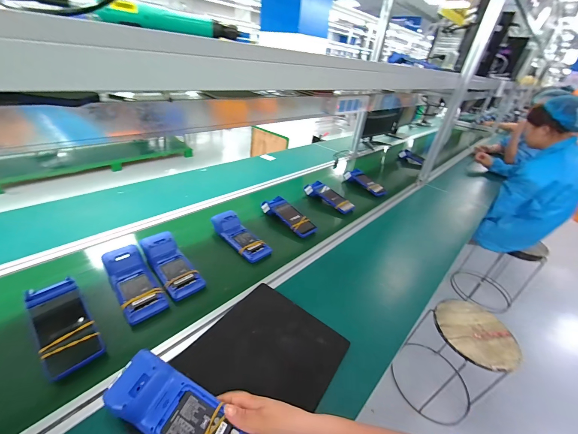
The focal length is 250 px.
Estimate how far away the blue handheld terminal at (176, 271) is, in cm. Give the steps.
Opposite edges: (152, 235), (191, 295)
Real size ≈ 18.4 cm
Apparent size = √((191 − 152)² + (295 − 235)²) = 72 px
Depth = focal length × real size / apparent size = 250 × 18.4 / 72 = 63.9 cm
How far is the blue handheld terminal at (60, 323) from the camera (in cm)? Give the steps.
Opposite edges: (29, 290), (67, 376)
Real size ≈ 18.3 cm
Apparent size = √((67 − 29)² + (376 − 290)²) = 94 px
Depth = focal length × real size / apparent size = 250 × 18.3 / 94 = 48.7 cm
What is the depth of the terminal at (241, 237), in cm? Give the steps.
Opposite edges: (216, 214), (261, 259)
Real size ≈ 19.7 cm
Apparent size = √((261 − 216)² + (259 − 214)²) = 64 px
Depth = focal length × real size / apparent size = 250 × 19.7 / 64 = 77.0 cm
